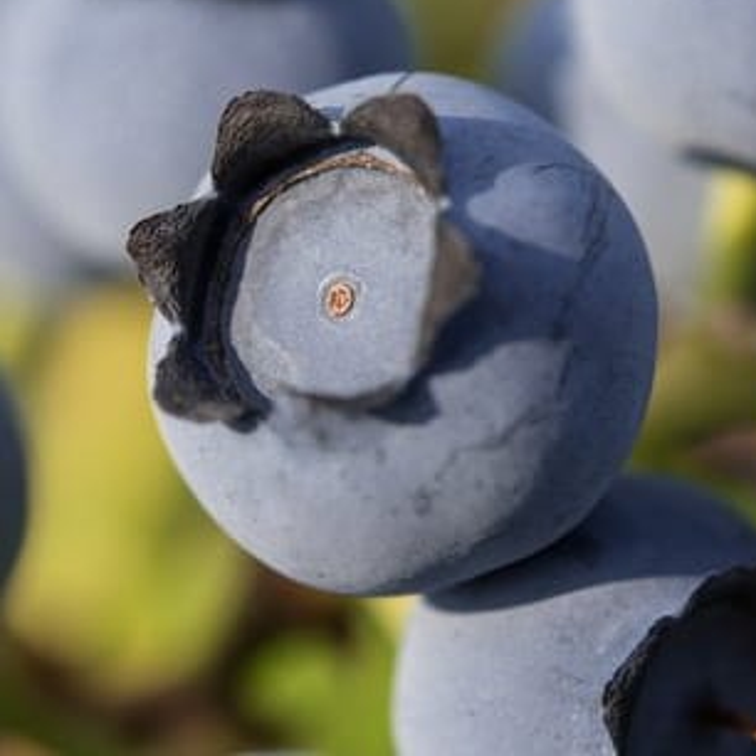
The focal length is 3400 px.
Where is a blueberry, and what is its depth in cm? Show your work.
Pixel: (399, 332)
Edge pixels: (324, 95), (473, 574)
Size in the image = √((473 - 324)² + (574 - 95)²) = 502 px
Actual size ≈ 1.5 cm
Distance = focal length · actual size / size in the image = 3400 · 1.5 / 502 = 10.2 cm
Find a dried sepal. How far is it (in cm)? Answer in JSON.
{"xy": [401, 134], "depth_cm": 10.1}
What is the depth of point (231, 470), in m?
0.102
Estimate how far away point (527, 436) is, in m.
0.101
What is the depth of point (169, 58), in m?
0.133
